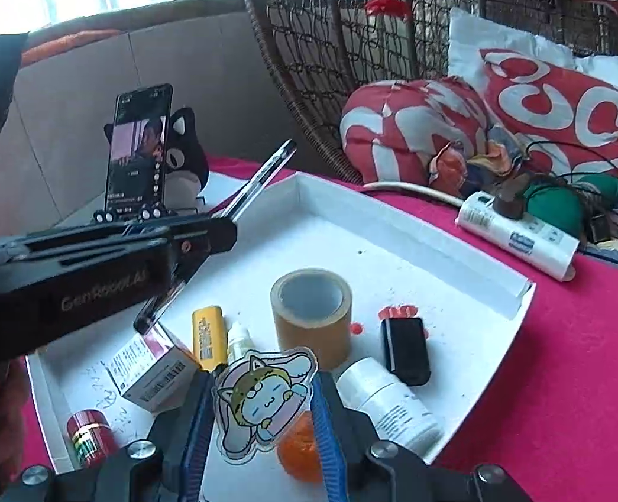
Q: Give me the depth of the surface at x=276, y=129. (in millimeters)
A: roughly 774 mm
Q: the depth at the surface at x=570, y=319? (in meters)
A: roughly 0.247 m
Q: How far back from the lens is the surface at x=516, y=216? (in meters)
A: roughly 0.310 m
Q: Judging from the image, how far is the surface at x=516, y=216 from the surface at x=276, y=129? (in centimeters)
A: roughly 58.5 cm
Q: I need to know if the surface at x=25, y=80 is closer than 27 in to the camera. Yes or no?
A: yes
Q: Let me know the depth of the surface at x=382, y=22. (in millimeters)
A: roughly 638 mm
